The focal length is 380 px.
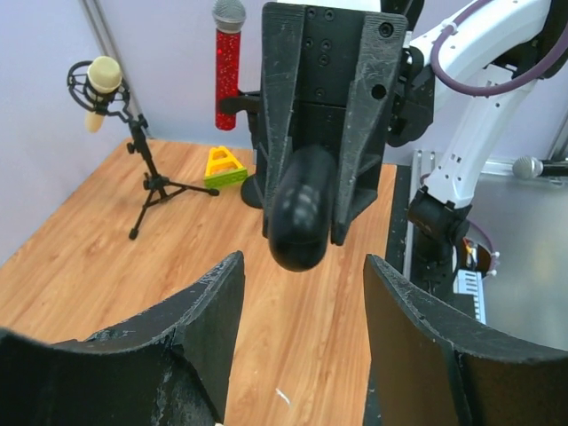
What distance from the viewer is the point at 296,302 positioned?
2.086ft

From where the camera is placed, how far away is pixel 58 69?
818 millimetres

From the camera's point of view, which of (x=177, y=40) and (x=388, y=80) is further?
(x=177, y=40)

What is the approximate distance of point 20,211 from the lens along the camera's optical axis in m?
0.778

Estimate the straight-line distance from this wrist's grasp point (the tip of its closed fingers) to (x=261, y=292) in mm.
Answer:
522

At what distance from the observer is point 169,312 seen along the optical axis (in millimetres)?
89

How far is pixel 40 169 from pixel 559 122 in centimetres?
106.5

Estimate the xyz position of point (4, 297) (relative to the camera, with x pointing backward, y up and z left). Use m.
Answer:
(-0.698, -0.150, 0.491)

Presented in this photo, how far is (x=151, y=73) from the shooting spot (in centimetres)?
95.8

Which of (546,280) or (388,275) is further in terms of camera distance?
(546,280)

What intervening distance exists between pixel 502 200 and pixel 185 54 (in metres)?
0.767

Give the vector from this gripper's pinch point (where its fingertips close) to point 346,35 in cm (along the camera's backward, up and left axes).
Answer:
(-5.2, 11.3, -2.6)

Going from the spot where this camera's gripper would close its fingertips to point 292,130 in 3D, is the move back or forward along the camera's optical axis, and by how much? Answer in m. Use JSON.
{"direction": "forward", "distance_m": 0.045}

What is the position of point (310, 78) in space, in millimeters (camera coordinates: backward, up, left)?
(-213, 75, -15)

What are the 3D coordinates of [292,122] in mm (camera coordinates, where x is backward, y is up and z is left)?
(-194, 45, -5)

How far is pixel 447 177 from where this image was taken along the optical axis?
0.544 metres

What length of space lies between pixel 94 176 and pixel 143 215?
0.726 ft

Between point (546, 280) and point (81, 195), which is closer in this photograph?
point (546, 280)

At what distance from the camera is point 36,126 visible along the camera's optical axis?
788mm

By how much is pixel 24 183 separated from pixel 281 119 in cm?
77.7

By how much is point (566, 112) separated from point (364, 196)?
29.46 inches

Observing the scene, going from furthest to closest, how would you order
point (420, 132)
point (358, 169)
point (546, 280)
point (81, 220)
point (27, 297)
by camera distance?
point (81, 220) → point (27, 297) → point (546, 280) → point (420, 132) → point (358, 169)

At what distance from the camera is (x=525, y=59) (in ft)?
1.403

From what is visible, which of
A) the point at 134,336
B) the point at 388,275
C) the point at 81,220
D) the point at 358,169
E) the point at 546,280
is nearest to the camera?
the point at 134,336

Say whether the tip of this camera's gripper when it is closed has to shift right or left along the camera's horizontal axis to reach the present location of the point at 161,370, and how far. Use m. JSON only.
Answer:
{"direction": "left", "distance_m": 0.027}

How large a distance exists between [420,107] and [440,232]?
30.4 cm

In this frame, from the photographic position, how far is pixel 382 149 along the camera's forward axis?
0.222 m
